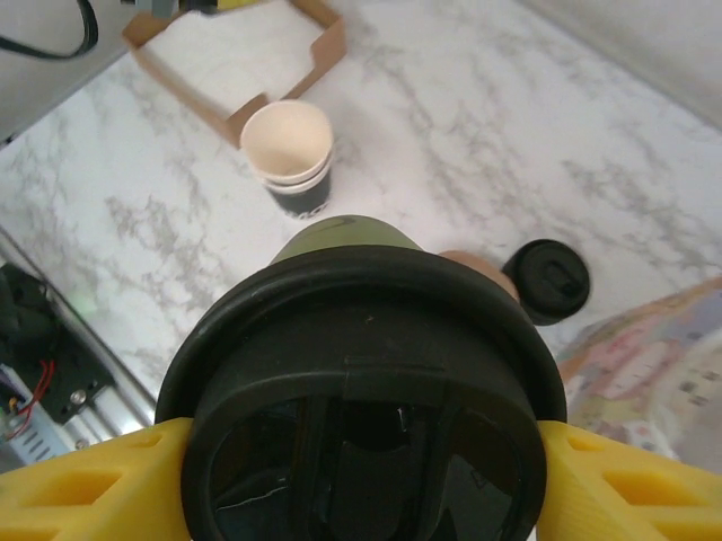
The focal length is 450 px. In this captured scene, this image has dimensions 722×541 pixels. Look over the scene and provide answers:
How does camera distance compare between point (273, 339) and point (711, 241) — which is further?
point (711, 241)

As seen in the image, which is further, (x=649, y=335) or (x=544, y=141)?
(x=544, y=141)

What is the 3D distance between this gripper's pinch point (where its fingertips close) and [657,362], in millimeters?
249

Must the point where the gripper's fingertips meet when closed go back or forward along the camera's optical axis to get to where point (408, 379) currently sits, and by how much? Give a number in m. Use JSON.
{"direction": "back", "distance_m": 0.025}

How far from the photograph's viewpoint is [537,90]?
58.4 centimetres

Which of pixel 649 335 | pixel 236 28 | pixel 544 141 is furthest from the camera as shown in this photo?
pixel 236 28

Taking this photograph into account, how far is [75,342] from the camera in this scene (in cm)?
49.3

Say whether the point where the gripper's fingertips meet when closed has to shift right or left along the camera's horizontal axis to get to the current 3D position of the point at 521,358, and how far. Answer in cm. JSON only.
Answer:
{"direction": "right", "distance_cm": 3.2}

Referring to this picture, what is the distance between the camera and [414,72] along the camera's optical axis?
23.46 inches

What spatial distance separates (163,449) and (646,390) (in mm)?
264

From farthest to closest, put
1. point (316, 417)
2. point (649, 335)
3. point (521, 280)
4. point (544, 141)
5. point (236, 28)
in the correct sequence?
point (236, 28) > point (544, 141) > point (521, 280) > point (649, 335) > point (316, 417)

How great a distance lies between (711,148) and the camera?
0.552 m

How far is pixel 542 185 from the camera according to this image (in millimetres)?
543

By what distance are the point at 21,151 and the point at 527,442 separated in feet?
2.335

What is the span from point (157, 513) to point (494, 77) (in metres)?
0.637

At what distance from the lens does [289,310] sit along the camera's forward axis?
0.278 ft

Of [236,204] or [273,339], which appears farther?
[236,204]

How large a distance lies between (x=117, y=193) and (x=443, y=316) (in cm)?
57.9

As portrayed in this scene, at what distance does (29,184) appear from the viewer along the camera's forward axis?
1.837 ft

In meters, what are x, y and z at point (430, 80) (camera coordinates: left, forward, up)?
(-0.093, 0.592, 0.259)

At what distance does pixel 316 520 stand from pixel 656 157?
2.077 ft

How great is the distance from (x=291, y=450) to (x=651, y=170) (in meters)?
0.619

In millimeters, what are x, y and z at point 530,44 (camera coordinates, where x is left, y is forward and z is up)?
(-234, 606, 316)

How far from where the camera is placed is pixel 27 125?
59.5 centimetres

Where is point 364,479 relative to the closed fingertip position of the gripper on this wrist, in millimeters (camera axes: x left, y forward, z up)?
(0, -13, -1)

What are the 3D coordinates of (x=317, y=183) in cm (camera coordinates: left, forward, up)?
(4.3, 44.5, 9.1)

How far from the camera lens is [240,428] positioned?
0.245 ft
